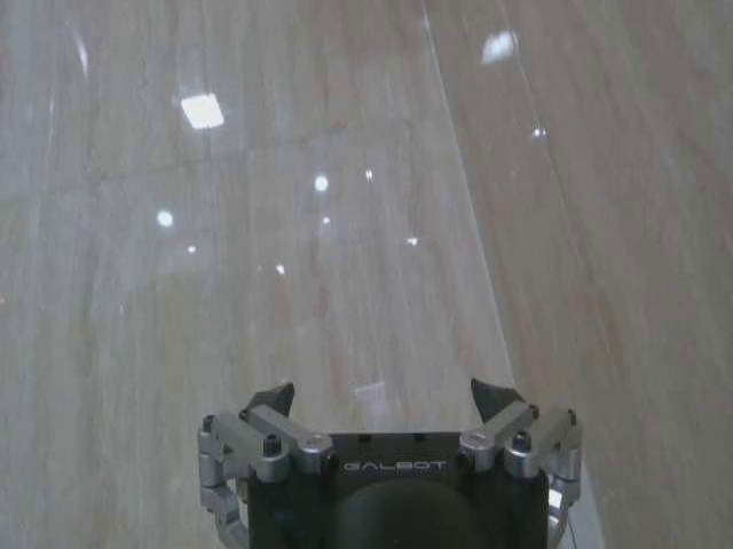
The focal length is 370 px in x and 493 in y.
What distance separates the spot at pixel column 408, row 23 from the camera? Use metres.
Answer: ~0.804 m
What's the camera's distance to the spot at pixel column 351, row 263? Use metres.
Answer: ~0.667 m
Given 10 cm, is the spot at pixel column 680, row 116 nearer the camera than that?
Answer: No
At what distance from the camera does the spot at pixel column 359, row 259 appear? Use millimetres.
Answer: ~669 mm
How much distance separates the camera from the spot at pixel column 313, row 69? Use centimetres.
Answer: ~77.2 cm
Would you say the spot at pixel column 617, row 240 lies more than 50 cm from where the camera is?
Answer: No
